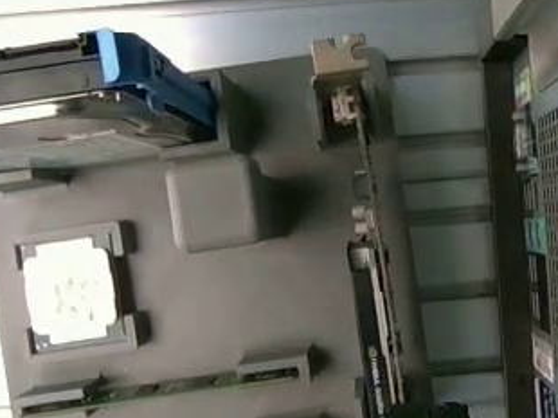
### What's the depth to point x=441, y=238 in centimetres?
Roughly 36.5 centimetres.

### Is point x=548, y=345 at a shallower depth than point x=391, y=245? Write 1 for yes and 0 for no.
1

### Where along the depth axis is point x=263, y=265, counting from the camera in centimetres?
Maybe 36.9 centimetres.

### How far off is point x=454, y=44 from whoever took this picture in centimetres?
About 36.5 centimetres from the camera.

